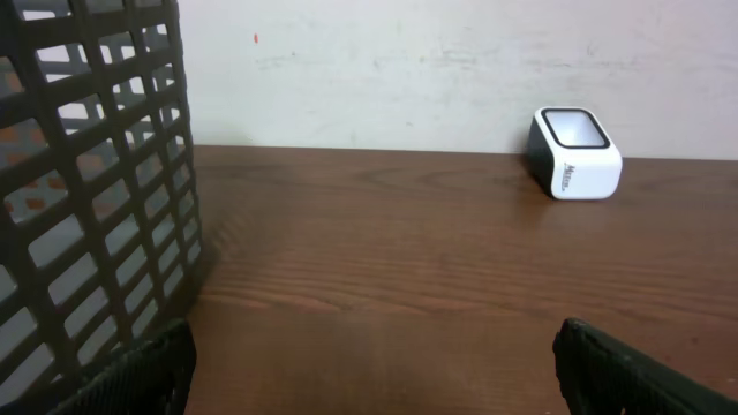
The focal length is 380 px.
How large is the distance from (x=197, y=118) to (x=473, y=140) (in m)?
0.439

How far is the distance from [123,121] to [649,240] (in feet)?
1.617

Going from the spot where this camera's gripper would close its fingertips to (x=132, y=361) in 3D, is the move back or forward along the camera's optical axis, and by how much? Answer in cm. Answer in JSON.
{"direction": "back", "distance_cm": 1.9}

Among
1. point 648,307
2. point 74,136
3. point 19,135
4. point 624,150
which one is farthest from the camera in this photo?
point 624,150

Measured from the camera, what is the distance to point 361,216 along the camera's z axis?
0.445 metres

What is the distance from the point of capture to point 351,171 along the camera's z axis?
0.543 meters

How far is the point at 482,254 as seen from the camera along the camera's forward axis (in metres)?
0.385

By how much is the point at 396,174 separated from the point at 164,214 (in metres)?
0.341

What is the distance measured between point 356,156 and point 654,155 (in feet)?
1.545

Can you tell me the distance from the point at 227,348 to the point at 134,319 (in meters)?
0.076

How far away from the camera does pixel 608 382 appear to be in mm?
70

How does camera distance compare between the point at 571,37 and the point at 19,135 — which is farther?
the point at 571,37

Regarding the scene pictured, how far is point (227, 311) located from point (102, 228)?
14.8 centimetres

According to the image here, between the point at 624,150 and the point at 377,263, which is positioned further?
the point at 624,150

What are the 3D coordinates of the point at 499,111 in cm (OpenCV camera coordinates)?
(19.2, -14.5, 55.8)

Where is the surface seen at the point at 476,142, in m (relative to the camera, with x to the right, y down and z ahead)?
(0.165, -0.103, 0.586)

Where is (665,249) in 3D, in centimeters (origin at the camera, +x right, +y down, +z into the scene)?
(31.4, 4.4, 39.4)

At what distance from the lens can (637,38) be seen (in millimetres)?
499

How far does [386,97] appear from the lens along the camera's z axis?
55.5cm

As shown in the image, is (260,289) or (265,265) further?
(265,265)

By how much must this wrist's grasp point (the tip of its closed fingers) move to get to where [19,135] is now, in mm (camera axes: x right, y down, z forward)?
(-136, -62, 49)

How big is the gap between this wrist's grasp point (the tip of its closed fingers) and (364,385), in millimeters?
187

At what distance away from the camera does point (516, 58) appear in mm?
517

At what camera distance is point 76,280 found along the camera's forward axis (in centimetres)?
17.8

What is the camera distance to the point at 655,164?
1.893 feet

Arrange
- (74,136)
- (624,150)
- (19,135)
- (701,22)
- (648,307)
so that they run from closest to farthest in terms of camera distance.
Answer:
(19,135), (74,136), (648,307), (701,22), (624,150)

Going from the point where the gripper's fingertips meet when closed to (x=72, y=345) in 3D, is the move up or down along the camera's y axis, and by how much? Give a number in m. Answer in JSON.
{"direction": "down", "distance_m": 0.033}
